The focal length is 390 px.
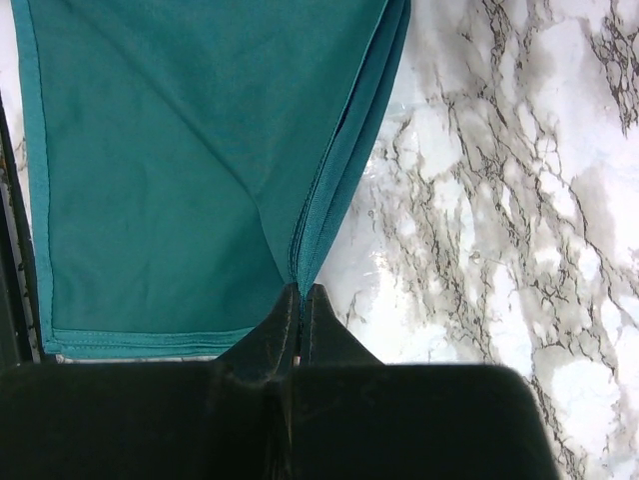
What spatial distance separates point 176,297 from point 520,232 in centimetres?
21.7

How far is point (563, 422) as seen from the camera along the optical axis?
25.2 centimetres

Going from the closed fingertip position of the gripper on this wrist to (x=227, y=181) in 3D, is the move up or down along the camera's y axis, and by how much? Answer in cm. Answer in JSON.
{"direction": "up", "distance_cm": 5.6}

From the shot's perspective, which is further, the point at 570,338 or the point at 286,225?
the point at 570,338

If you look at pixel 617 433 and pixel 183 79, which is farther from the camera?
pixel 617 433

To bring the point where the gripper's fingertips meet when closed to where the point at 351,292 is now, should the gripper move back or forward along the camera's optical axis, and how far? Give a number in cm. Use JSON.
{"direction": "forward", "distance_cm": 9.7}

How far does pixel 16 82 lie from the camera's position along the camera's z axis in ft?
0.78

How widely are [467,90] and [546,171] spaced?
2.75 inches

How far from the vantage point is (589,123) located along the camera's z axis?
0.779 feet

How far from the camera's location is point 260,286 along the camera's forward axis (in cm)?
23.7

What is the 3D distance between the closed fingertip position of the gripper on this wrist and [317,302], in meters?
0.03

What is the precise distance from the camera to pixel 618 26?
233mm

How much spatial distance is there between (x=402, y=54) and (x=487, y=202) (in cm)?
10.4

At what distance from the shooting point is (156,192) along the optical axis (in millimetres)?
238

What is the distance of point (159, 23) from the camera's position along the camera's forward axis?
0.23 metres

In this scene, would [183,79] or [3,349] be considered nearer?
[183,79]

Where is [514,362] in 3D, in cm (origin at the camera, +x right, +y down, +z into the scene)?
(12.3, 7.7, 24.9)

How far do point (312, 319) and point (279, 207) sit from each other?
12.9 centimetres

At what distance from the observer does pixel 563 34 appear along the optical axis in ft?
0.77

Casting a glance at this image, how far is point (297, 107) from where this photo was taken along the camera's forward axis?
0.23 m

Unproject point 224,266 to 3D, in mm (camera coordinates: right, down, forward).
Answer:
(-59, 15, 236)

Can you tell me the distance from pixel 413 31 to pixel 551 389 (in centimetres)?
24.1

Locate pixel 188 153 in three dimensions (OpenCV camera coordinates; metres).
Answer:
(-0.081, -0.053, 0.236)

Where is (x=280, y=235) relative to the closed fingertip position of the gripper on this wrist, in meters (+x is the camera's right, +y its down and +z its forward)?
(-0.018, -0.023, 0.076)

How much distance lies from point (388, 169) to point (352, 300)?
0.275ft
